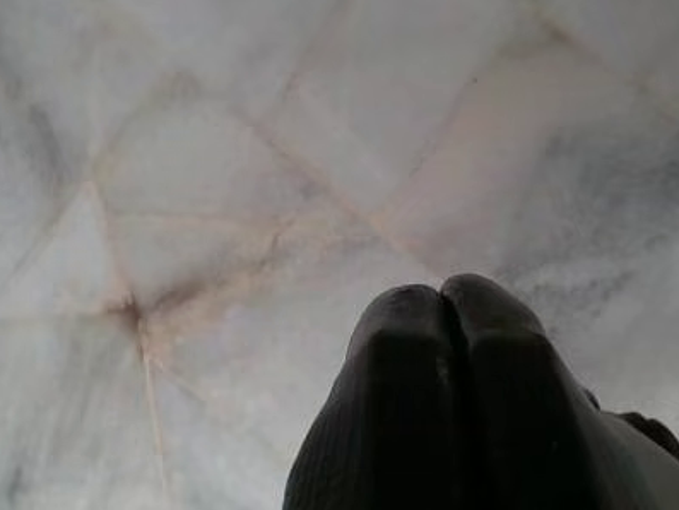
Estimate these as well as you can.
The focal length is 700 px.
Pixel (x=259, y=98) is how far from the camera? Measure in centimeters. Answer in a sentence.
Pixel (x=259, y=98) sits about 65.5 centimetres away.

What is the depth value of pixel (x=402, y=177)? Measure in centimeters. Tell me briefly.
Estimated at 63.0 centimetres.

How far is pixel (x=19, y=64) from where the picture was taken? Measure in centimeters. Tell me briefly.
Depth: 69.9 centimetres.

